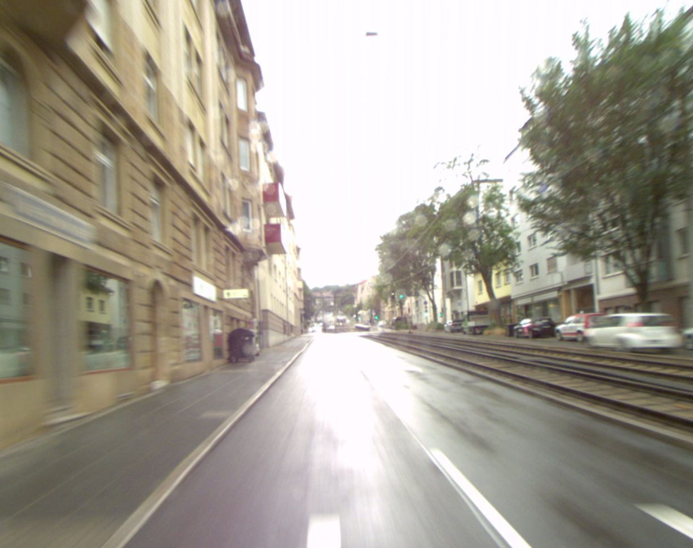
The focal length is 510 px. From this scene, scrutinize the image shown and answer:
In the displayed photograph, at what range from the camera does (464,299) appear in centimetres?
7205

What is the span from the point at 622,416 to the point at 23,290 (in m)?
9.56

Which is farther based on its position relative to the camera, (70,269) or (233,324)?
(233,324)

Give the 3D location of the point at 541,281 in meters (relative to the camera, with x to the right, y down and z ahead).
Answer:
(16.48, 0.92, 45.21)

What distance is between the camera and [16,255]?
699cm

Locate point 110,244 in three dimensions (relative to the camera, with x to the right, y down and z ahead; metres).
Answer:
(-4.81, -0.56, 10.24)

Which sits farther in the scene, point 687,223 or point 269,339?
point 269,339

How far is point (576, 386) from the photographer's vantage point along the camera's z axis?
42.4ft

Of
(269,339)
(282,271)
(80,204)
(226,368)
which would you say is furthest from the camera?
(282,271)

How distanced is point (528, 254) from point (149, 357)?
4220cm

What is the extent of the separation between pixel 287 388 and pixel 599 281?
2994 cm

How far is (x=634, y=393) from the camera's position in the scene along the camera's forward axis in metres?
10.9

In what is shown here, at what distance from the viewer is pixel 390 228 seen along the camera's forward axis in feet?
247

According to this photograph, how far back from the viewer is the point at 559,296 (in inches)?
1669

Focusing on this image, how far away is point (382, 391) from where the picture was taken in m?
12.7

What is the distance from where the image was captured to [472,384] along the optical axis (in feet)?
44.6

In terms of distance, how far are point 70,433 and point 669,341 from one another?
18196 mm

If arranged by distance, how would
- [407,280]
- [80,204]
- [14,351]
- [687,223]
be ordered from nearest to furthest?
[14,351] < [80,204] < [687,223] < [407,280]

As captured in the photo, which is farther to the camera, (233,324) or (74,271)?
(233,324)

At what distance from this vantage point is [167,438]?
732 cm

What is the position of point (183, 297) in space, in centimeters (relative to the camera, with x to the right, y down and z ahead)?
(-485, 72, 1482)

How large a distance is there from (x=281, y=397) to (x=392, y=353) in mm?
16794

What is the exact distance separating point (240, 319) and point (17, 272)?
17.2 m
